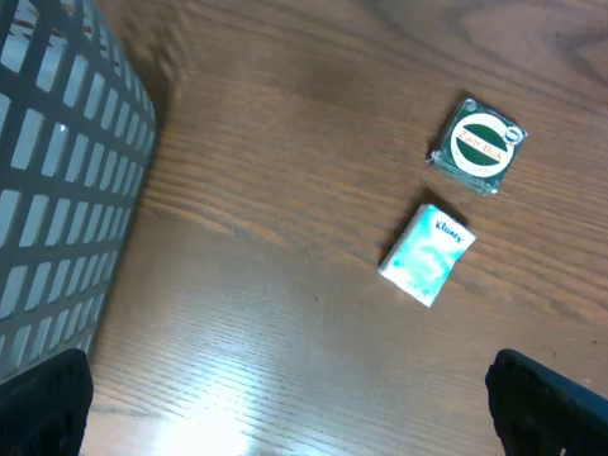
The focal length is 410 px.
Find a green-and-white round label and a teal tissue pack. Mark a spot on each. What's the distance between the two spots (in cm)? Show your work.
Green-and-white round label: pixel (483, 138), depth ≈ 35.9 cm
Teal tissue pack: pixel (436, 241), depth ≈ 34.8 cm
Offset across the image ≈ 10.1 cm
Depth offset = 35.9 − 34.8 = 1.1 cm
Total distance = √(offset across the image² + depth offset²) = √(10.1² + 1.1²) = 10.2 cm
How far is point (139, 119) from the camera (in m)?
0.318
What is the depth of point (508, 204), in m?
0.379
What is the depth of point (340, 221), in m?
0.382
